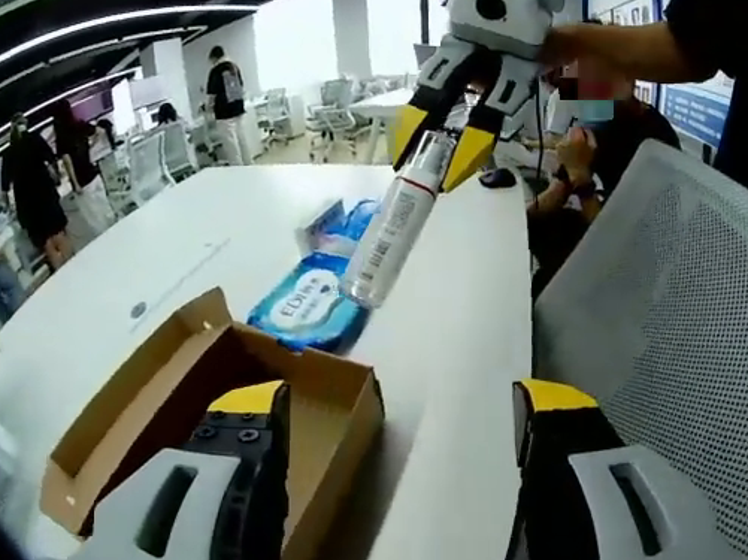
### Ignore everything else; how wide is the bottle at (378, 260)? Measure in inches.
Around 1.1 inches.

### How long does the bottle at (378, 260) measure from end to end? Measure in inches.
Around 4.8 inches.

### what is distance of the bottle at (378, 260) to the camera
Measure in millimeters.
Around 187 millimeters.

